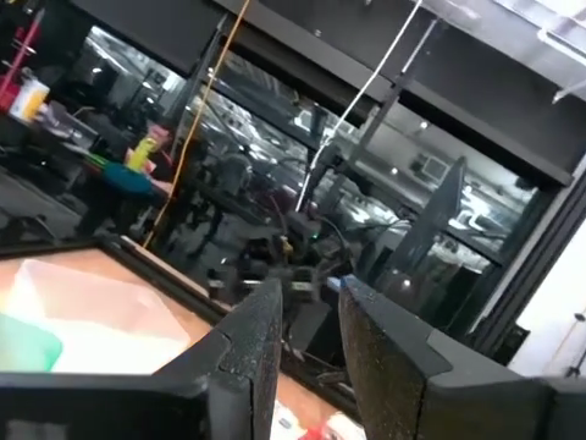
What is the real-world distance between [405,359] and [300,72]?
355.2 centimetres

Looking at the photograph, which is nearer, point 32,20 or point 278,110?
point 32,20

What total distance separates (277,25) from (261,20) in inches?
5.49

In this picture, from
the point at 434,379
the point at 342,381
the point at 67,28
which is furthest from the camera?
the point at 67,28

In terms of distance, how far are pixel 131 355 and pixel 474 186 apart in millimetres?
3816

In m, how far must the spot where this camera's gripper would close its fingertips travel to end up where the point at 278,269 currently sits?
0.509

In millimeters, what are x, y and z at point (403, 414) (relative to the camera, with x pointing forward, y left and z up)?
(66, -18, -32)

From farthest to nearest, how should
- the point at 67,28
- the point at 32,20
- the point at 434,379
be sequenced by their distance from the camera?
the point at 67,28 > the point at 32,20 > the point at 434,379

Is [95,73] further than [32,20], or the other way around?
[95,73]

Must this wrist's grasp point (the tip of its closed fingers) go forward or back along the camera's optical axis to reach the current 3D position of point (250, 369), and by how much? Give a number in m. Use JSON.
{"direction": "back", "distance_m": 0.050}

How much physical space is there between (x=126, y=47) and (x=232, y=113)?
111.3 cm

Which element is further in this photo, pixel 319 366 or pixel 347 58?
pixel 347 58

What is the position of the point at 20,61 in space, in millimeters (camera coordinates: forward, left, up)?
(1939, 1397, 810)

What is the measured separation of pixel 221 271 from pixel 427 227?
0.895m

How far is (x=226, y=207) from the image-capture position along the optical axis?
11.647 ft

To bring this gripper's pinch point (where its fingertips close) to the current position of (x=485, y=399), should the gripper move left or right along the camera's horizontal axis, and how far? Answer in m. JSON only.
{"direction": "right", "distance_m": 0.017}

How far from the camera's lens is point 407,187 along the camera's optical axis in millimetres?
3669

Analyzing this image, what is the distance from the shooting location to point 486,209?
12.248 feet

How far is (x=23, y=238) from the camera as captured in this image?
587 mm

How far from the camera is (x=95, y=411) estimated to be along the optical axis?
35 millimetres

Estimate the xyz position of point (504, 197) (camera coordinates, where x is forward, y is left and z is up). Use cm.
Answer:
(372.8, -194.4, 20.7)

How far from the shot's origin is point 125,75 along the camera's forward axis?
136.42 inches

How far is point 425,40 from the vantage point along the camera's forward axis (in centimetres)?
335.5

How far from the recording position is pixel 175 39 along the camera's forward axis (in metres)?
3.445

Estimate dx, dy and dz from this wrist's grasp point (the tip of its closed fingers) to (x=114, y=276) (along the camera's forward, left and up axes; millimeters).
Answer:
(582, 326, -82)

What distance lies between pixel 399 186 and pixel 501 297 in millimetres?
3002

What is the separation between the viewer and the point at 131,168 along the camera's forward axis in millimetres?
2298
